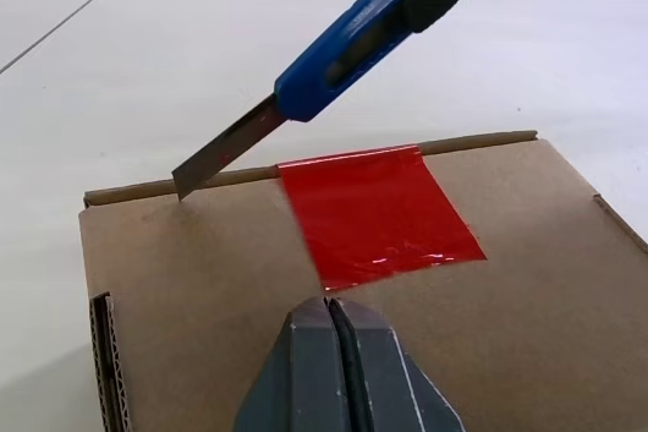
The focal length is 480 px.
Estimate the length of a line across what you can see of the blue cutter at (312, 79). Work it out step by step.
True size: about 1.3 cm
Edges: (297, 60), (329, 102)
Apparent size = sqrt((329 - 297)^2 + (102 - 60)^2) = 53 px
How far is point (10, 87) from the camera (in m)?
0.253
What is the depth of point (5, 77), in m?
0.258
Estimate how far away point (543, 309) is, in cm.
12.1
